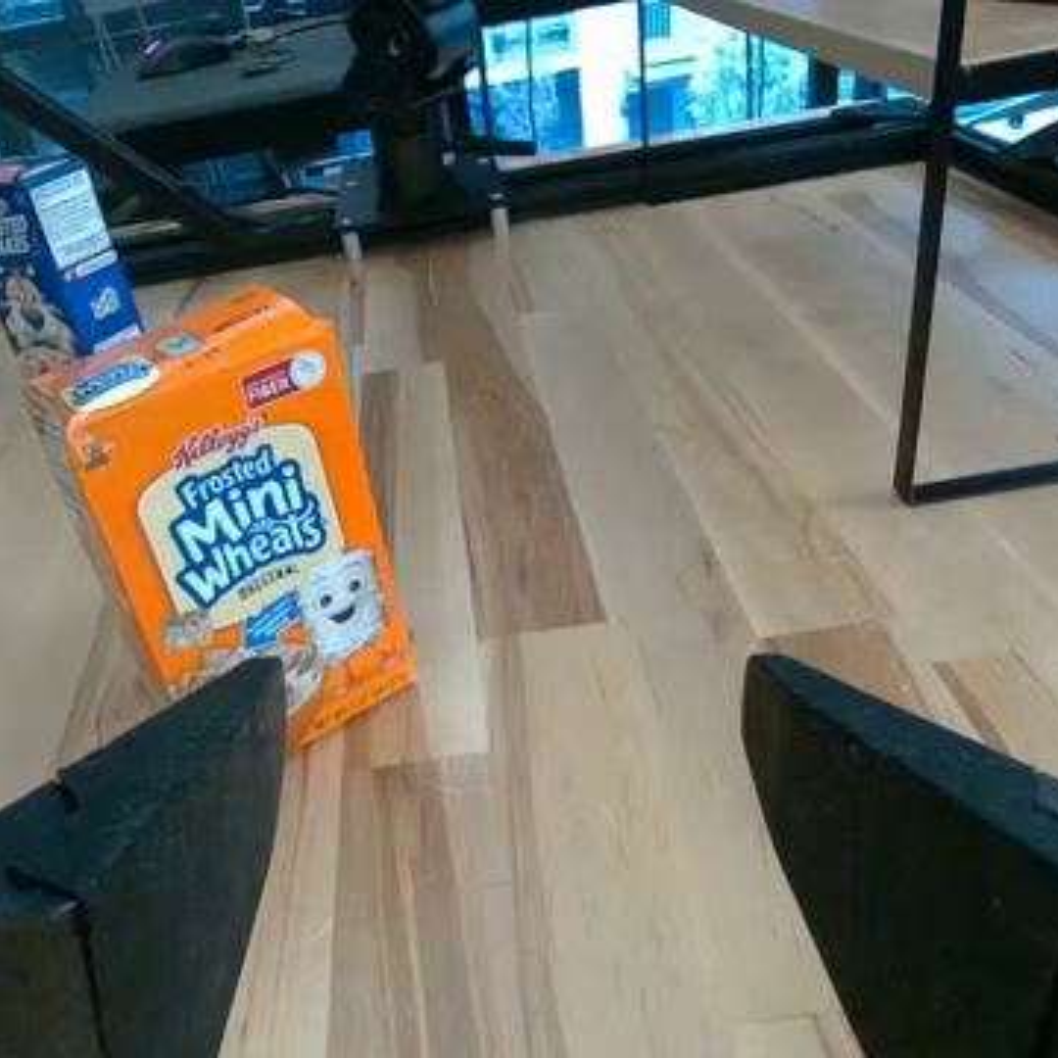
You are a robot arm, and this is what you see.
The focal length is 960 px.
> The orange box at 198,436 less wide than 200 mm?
yes
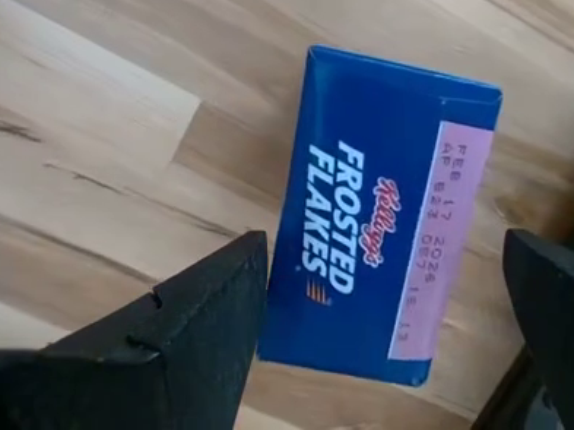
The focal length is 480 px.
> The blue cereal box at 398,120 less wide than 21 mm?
no
